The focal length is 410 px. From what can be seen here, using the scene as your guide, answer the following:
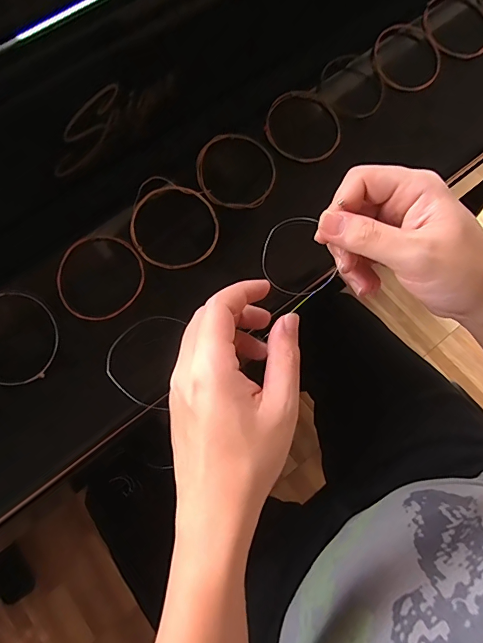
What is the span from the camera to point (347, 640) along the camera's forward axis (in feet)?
0.911

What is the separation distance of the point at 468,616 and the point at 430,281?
185mm

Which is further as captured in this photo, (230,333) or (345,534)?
(345,534)

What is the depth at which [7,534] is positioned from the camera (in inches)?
38.47

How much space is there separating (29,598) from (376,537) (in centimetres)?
100.4

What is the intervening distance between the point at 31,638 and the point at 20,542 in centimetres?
21.7

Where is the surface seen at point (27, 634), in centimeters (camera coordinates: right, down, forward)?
(-50.4, 73.6, 96.8)

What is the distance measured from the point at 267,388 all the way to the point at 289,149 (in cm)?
30.6

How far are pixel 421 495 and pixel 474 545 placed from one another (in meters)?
0.105

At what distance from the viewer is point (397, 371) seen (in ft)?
1.825

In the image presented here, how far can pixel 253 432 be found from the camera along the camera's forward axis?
218 millimetres

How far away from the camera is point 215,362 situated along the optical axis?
0.719 feet

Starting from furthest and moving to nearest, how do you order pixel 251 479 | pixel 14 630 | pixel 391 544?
pixel 14 630 → pixel 391 544 → pixel 251 479

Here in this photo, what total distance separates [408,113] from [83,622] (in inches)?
48.08

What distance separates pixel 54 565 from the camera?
1.002m

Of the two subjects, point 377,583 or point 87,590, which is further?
point 87,590

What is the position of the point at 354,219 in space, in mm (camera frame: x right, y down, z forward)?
(63, -58, 232)

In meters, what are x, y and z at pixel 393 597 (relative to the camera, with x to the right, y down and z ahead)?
(0.103, 0.187, 0.279)

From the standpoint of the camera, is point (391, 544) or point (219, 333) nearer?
point (219, 333)

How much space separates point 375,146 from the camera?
41.7cm

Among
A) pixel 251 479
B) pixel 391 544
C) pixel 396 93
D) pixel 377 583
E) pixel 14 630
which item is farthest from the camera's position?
pixel 14 630

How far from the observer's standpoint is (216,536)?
0.217 metres

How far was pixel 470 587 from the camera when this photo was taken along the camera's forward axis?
24.6cm
